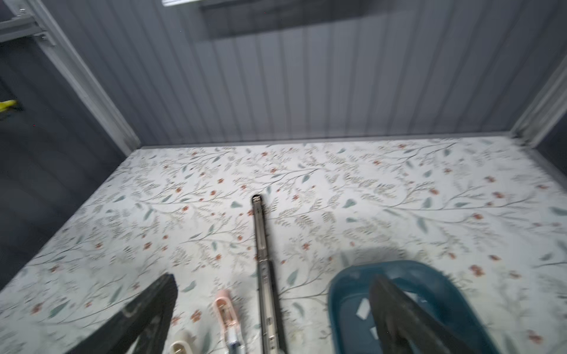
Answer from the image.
(1) If this photo were flipped horizontally, would the staples at (363, 308) appear on the left or right side of the gripper? Answer in JSON.
Solution: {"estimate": "left"}
(2) I want to add a text label beside the staples at (363, 308) on its side facing the gripper. Should it go to the left or right of the staples at (363, 308)? Answer in JSON.
Solution: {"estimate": "left"}
